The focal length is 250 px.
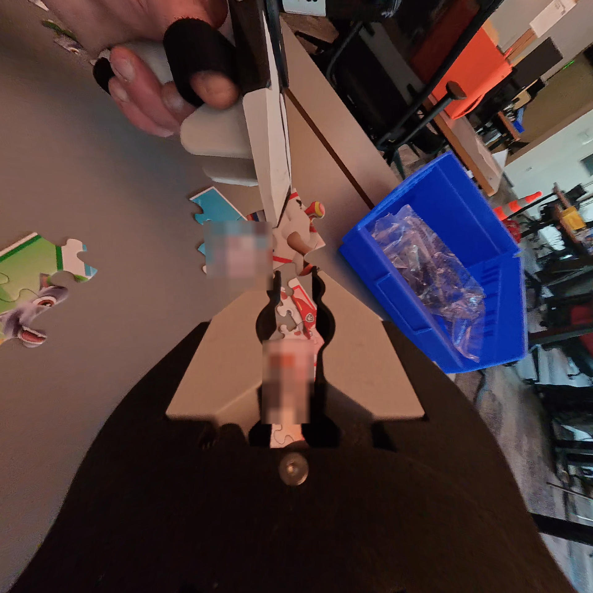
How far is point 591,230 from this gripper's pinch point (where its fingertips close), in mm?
4620

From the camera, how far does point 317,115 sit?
1.391 ft

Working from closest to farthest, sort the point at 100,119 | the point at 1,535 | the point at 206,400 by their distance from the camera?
the point at 206,400 → the point at 1,535 → the point at 100,119

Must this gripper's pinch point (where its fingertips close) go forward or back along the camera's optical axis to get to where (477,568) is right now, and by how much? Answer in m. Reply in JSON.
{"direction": "back", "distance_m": 0.114}

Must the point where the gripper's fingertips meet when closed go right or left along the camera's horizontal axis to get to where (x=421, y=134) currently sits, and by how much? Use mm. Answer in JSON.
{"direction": "right", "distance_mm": 864}

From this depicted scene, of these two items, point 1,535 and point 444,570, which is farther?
point 1,535

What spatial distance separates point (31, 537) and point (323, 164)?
1.423 feet

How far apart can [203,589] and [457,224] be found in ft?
1.77

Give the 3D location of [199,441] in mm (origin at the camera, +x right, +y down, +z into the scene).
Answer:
(-22, 33, 57)

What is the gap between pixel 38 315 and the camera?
0.14m

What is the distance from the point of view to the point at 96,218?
17.6 centimetres

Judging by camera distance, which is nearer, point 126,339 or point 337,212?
point 126,339

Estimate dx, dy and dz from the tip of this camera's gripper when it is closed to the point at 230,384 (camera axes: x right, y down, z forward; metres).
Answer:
(-0.019, 0.040, -0.082)

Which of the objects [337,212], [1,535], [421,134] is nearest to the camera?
[1,535]

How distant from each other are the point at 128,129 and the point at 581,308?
2.91m

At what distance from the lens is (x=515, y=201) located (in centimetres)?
239.8

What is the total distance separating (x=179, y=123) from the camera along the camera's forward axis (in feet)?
0.55

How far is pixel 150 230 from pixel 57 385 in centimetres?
11.8

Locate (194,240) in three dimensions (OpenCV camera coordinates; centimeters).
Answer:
(-8.7, -4.7, 21.2)

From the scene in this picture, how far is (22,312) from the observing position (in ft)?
0.45

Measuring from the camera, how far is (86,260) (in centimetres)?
16.3

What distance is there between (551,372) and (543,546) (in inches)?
150.72

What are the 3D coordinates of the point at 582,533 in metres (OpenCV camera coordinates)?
(0.862, 0.713, 0.749)

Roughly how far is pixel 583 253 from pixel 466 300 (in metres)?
4.22

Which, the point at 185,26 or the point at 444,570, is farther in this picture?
the point at 185,26

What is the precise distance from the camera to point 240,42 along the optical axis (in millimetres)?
117

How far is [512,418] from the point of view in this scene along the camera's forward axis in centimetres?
189.6
